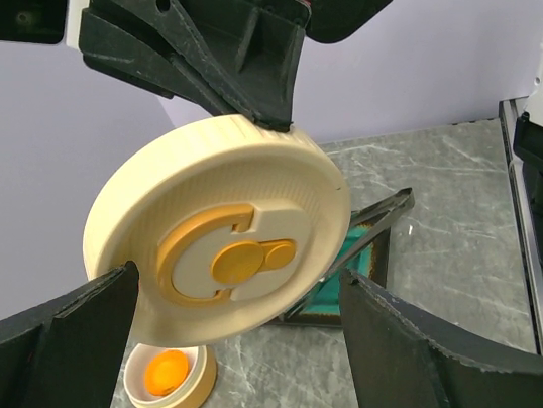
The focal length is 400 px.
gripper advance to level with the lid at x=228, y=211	17mm
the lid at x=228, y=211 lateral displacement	Left by 3mm
